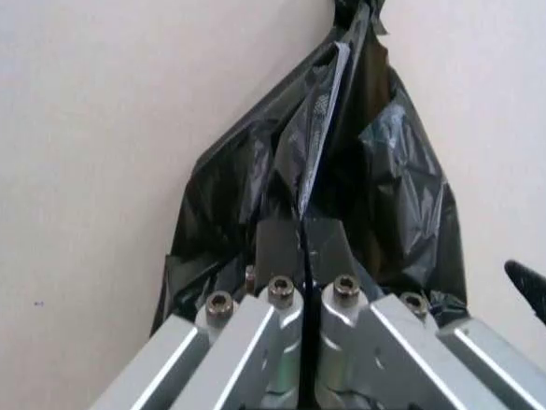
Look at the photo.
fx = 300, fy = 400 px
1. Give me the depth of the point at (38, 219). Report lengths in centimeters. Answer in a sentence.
From where the picture was taken, the point at (38, 219) is about 27.0cm away.
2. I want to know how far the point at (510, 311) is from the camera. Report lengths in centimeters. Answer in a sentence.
In this image, the depth of the point at (510, 311) is roughly 56.6cm.
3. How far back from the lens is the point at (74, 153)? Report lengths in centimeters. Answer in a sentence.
The distance between the camera and the point at (74, 153) comes out to 26.9cm.
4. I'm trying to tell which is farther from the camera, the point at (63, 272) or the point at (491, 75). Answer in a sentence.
Between the point at (63, 272) and the point at (491, 75), the greater distance from the camera belongs to the point at (491, 75).
